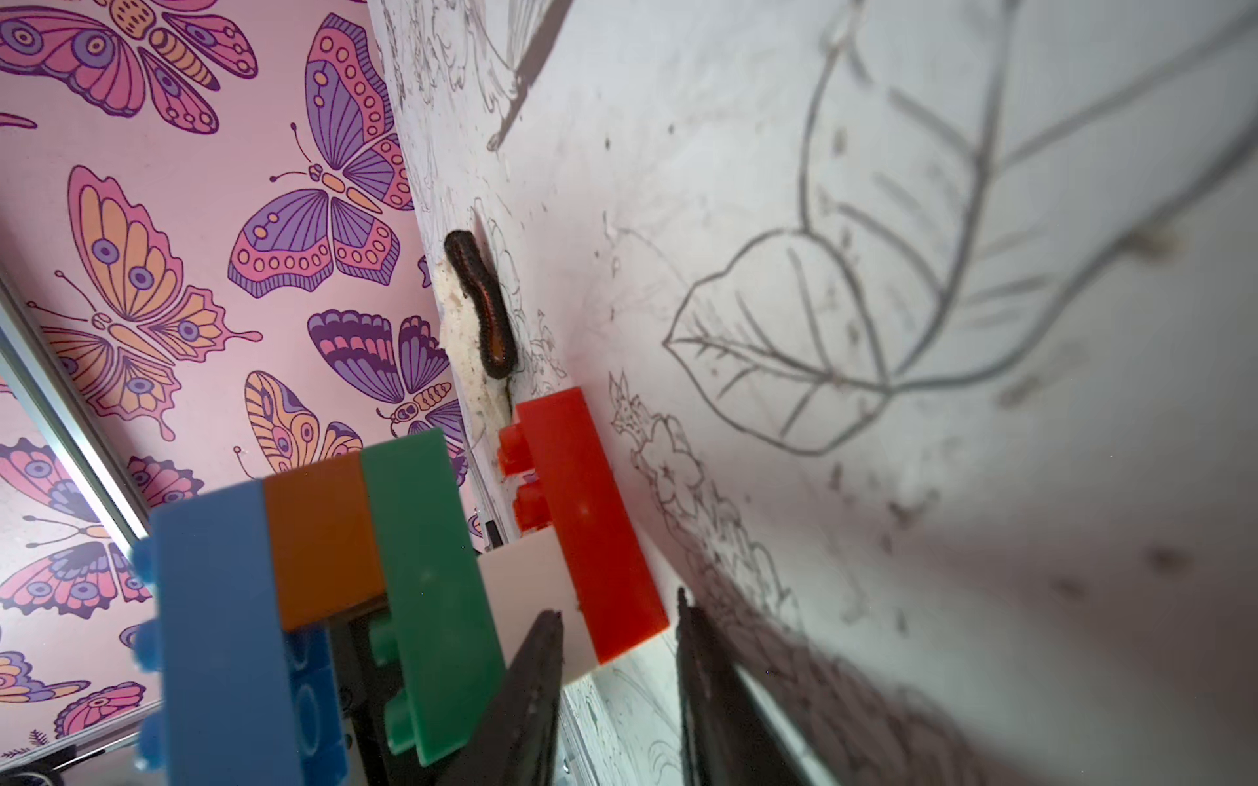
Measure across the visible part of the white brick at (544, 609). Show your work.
True span ≈ 1.9 cm
Edge pixels: (495, 626), (577, 599)
Span in pixels = √((577 − 495)² + (626 − 599)²) = 86 px
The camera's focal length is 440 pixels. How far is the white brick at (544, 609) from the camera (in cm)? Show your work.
Distance from the camera = focal length × true span ÷ span in pixels = 440 × 1.9 ÷ 86 = 9.7 cm
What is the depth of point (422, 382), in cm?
62.9
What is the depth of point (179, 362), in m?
0.498
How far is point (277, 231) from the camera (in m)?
0.497
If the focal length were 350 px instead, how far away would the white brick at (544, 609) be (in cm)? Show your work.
Distance from the camera = focal length × true span ÷ span in pixels = 350 × 1.9 ÷ 86 = 7.7 cm
